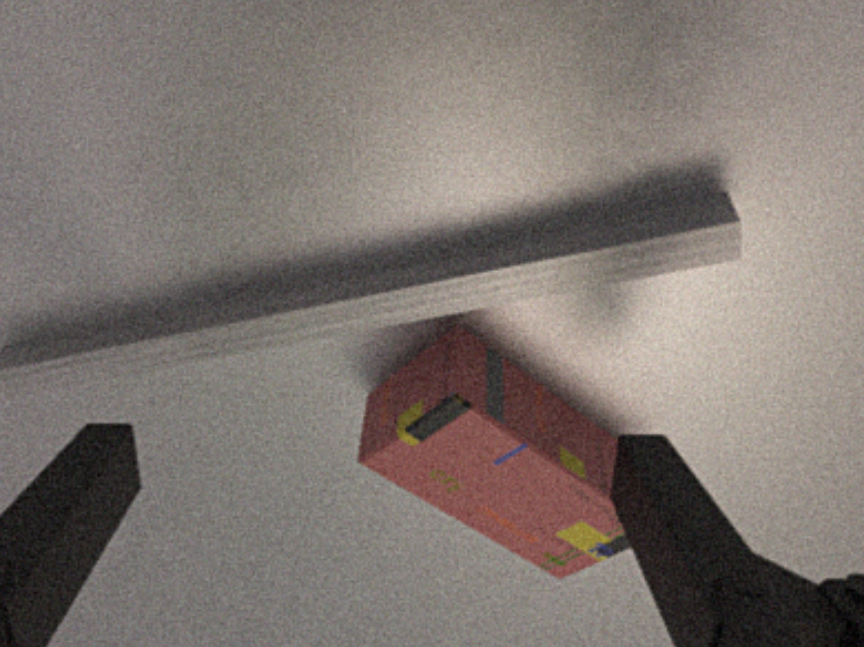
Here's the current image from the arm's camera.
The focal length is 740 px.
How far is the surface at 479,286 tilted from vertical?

89°

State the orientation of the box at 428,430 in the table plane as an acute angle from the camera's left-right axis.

42°

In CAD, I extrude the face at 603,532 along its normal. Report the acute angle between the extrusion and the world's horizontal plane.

90°

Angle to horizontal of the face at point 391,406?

90°

